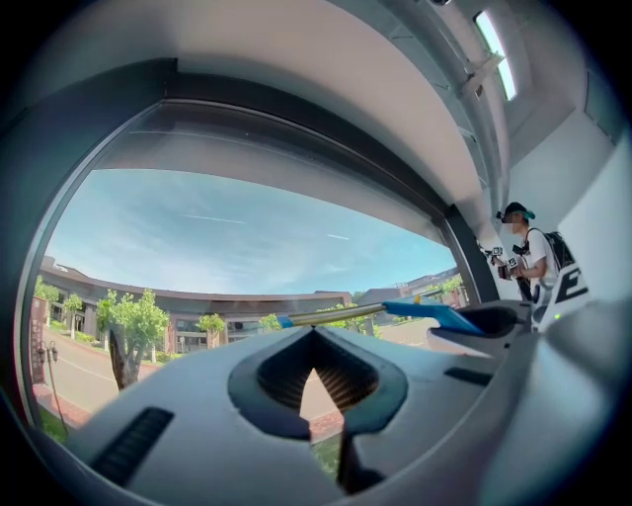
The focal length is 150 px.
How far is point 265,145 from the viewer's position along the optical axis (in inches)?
17.49

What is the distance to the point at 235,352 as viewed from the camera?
0.07 metres

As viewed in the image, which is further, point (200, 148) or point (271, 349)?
point (200, 148)

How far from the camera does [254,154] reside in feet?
1.50

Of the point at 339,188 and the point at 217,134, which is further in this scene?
the point at 339,188

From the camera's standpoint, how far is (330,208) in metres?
0.57

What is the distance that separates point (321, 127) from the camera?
1.265 feet

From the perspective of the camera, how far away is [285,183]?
0.51 metres

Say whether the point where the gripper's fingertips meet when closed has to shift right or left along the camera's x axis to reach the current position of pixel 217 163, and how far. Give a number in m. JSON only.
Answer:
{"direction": "left", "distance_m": 0.326}

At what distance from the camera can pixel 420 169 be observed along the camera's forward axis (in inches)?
23.05

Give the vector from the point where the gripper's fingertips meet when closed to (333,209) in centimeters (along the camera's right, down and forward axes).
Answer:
(6.9, -23.3, 46.7)

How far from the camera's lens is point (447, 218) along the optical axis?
892 millimetres

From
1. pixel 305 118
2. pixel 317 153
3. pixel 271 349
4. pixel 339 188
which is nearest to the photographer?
pixel 271 349

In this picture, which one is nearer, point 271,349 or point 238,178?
point 271,349

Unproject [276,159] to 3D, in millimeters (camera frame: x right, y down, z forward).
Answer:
(-140, -356, 497)

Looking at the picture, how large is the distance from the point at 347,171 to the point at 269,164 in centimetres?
31.5

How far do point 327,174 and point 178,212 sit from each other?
0.57 m

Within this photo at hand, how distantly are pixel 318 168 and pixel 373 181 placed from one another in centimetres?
25.3

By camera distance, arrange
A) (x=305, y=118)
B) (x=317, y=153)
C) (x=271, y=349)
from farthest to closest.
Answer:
(x=317, y=153) → (x=305, y=118) → (x=271, y=349)

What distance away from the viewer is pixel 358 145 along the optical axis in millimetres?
456

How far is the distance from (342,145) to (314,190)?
0.630ft

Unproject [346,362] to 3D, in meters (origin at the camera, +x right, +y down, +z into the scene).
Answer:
(0.018, 0.060, 0.071)

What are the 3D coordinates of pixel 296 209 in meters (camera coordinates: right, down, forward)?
(-0.062, -0.160, 0.515)

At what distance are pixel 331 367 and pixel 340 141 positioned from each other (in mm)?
575

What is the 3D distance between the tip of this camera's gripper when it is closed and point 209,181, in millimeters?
529

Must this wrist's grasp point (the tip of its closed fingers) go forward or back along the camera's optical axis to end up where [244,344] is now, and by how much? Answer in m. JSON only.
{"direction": "back", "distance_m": 0.036}
